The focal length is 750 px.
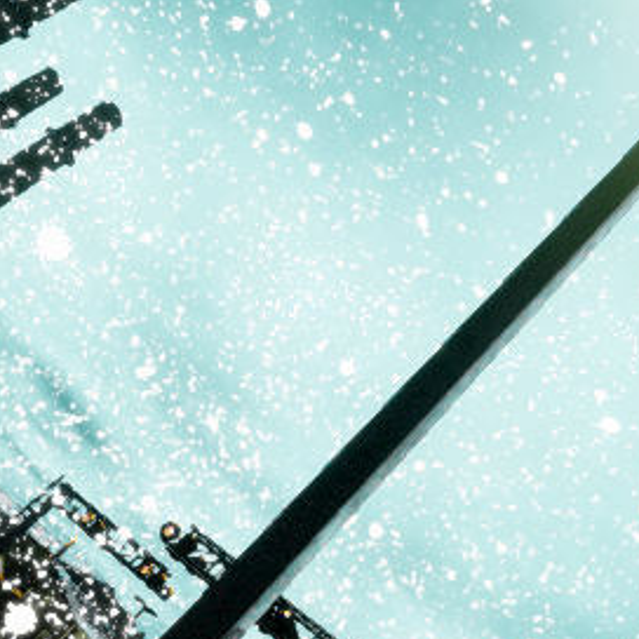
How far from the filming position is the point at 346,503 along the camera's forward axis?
298 centimetres

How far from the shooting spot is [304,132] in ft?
24.8

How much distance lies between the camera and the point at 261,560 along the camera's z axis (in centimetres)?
281

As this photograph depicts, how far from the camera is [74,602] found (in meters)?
58.1

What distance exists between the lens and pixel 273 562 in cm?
280

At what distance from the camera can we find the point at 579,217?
4081 millimetres

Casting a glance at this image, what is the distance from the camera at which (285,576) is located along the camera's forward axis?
9.25 ft

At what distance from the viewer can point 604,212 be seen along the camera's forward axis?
4100 mm

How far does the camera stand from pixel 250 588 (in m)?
2.73

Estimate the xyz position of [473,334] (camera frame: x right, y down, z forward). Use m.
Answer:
(0.72, 0.11, 3.56)

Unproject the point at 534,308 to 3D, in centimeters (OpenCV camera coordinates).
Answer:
(107, -1, 381)

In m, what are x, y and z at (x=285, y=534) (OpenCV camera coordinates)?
(-0.14, 0.87, 2.88)
